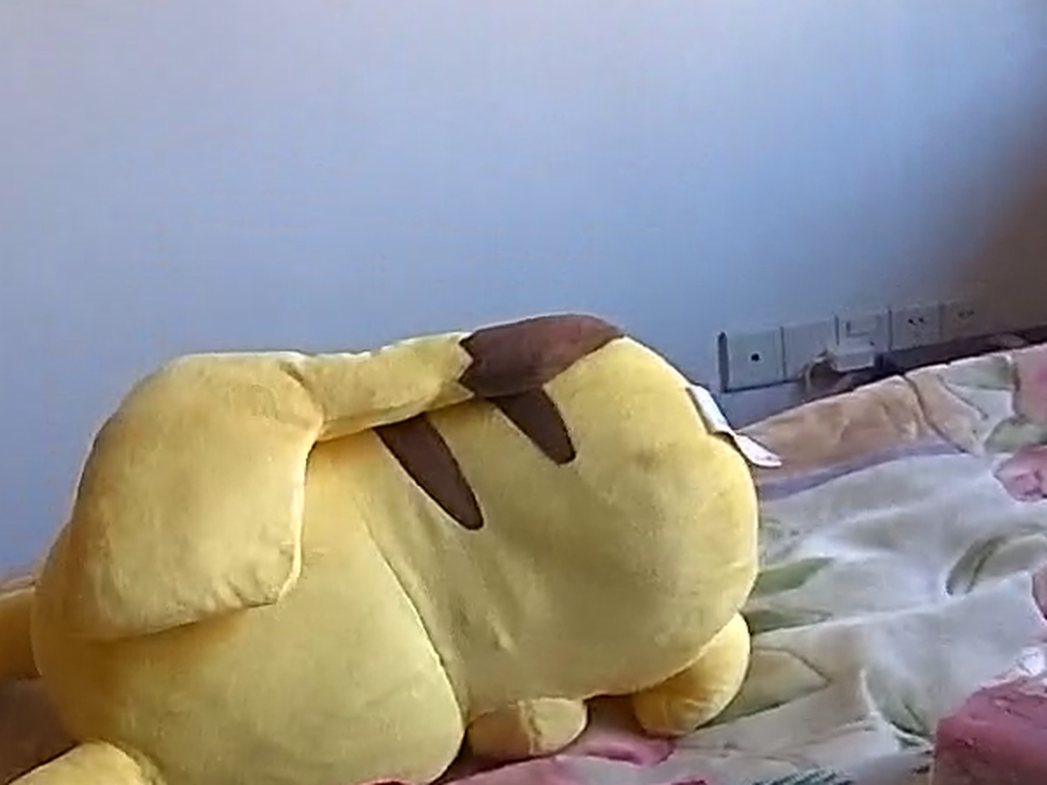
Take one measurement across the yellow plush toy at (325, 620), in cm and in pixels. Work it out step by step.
True span ≈ 22.3 cm
Edge pixels: (247, 355), (373, 782)
Span in the image = √((373 − 247)² + (782 − 355)²) = 445 px
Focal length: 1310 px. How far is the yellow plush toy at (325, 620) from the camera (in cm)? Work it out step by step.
Depth = focal length × true span / span in the image = 1310 × 22.3 / 445 = 65.6 cm
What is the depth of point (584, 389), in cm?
66.9
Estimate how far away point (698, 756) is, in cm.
67.5
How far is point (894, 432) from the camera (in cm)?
95.4
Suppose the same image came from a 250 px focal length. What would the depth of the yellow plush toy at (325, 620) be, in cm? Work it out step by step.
Depth = focal length × true span / span in the image = 250 × 22.3 / 445 = 12.5 cm
